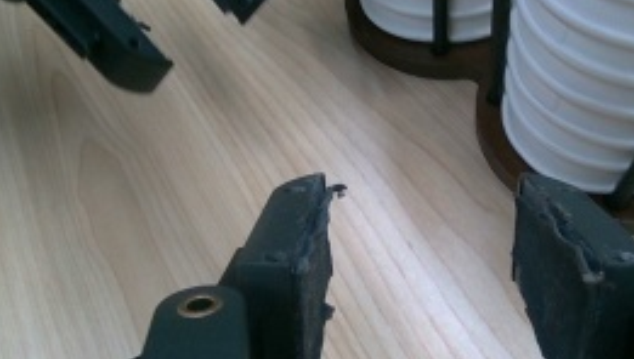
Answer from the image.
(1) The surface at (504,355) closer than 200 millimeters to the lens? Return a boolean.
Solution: true
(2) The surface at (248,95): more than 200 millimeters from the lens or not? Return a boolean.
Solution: true
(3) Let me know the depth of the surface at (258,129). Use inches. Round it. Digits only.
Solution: 10
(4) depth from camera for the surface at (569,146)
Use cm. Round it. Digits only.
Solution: 17
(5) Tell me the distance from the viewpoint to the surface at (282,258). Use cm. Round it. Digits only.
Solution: 7
